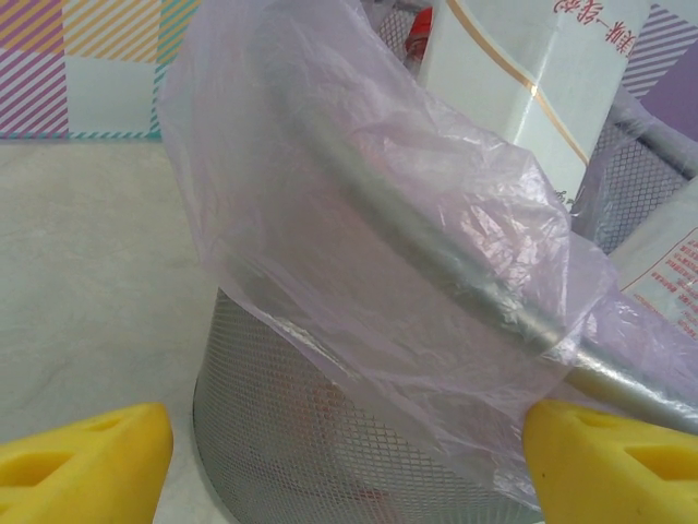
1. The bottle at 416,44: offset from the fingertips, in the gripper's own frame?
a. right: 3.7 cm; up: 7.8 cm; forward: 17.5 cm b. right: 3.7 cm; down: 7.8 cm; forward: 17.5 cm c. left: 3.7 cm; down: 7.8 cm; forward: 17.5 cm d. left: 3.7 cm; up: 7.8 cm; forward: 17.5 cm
a. right: 3.7 cm; up: 7.8 cm; forward: 17.5 cm
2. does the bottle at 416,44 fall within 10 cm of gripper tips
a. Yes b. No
b. No
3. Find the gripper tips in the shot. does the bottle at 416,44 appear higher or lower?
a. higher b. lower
a. higher
